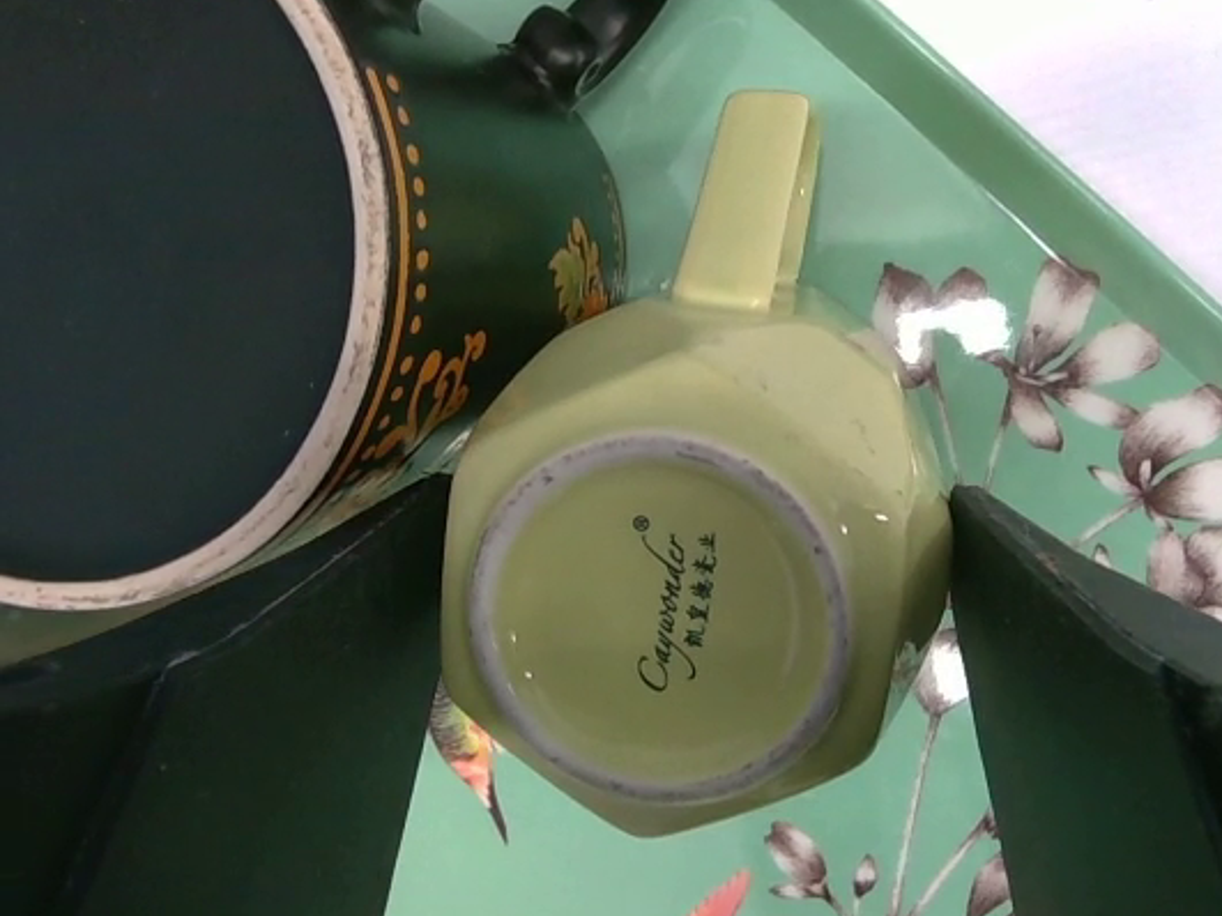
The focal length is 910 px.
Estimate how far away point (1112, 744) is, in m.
0.082
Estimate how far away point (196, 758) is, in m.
0.077
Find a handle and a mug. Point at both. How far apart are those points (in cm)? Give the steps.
Handle: at (749, 229), depth ≈ 14.2 cm
Mug: at (698, 537), depth ≈ 10.5 cm
Gap across the image ≈ 4.3 cm
Depth gap = 14.2 − 10.5 = 3.7 cm
Distance = √(gap across the image² + depth gap²) = √(4.3² + 3.7²) = 5.7 cm
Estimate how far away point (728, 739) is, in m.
0.108
